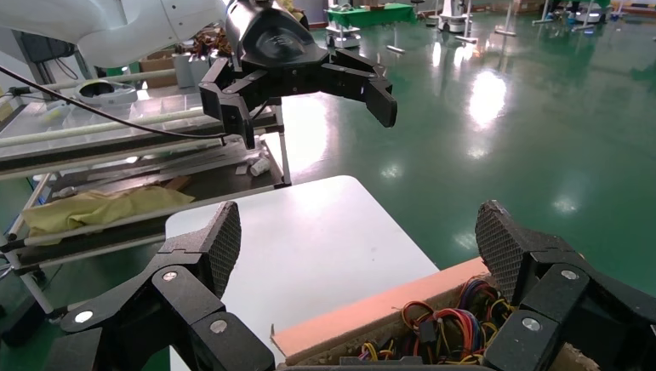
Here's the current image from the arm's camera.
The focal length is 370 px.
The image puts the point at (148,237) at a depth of 187.2 centimeters.
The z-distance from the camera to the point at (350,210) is 104.9 centimeters.
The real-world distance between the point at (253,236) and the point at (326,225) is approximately 19.5 centimeters.
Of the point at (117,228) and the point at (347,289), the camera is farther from the point at (117,228).
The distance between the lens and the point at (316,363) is 39.4 centimeters.
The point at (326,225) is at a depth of 99.8 centimeters.
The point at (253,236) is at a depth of 96.9 centimeters.
